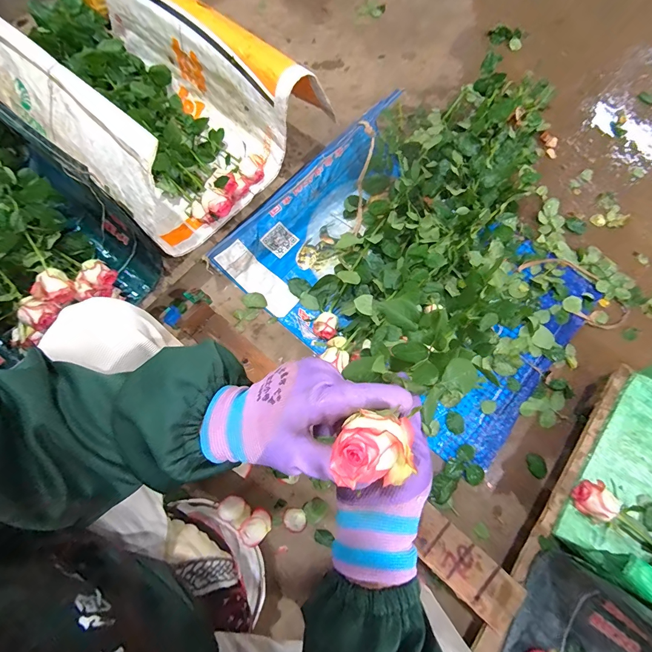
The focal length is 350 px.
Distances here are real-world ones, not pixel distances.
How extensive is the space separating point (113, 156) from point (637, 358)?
117.8 cm

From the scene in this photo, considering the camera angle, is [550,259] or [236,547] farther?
[550,259]

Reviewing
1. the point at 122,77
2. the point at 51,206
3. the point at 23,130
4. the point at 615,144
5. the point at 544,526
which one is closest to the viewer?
the point at 23,130

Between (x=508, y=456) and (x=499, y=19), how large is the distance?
4.708 feet

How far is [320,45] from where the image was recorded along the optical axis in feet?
3.87

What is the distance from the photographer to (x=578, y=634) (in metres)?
0.58

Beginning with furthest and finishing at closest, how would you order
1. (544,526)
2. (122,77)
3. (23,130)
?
(122,77), (544,526), (23,130)

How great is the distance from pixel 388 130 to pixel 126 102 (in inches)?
26.77

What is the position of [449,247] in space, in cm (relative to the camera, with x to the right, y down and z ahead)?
(28.3, -17.9, 79.3)

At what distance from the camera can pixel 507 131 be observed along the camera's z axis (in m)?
0.93

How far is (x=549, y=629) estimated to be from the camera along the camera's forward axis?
57.6 centimetres

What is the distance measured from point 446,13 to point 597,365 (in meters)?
1.27

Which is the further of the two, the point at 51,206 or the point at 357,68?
the point at 357,68

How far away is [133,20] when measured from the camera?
2.862 ft

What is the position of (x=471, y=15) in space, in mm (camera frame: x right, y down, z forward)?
(504, -1074, 1201)

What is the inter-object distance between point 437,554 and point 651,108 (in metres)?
1.42

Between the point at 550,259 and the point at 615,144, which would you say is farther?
the point at 615,144

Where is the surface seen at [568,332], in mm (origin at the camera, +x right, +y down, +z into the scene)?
(572, 15, 820)

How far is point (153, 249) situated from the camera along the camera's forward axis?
2.347 ft

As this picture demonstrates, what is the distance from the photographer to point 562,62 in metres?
1.15

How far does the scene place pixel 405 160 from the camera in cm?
93.6

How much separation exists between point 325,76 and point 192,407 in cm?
121.0

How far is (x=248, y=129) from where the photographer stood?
2.788ft
